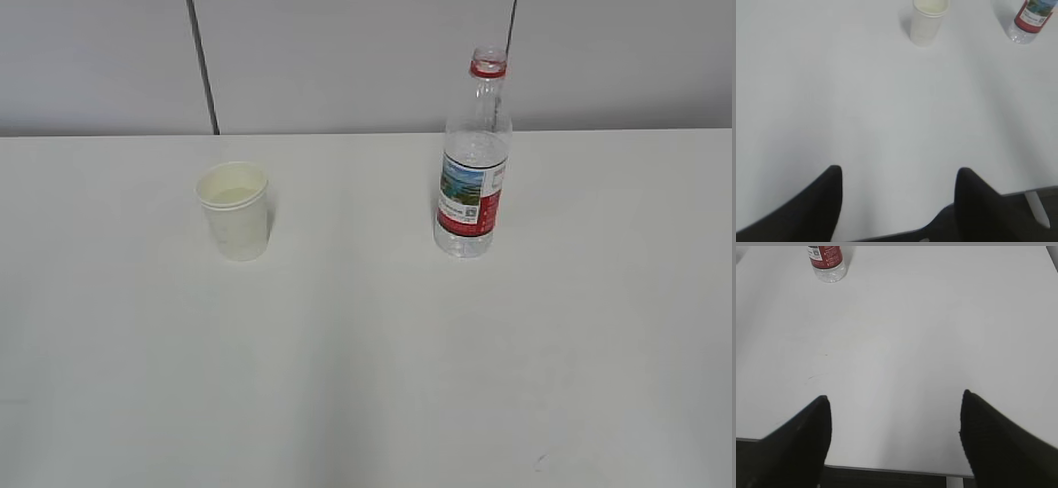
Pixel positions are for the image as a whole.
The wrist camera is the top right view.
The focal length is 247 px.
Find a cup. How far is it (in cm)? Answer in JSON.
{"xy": [927, 21], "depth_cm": 46.2}
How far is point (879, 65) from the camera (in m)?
0.491
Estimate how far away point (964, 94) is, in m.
0.472
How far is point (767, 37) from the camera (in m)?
0.496
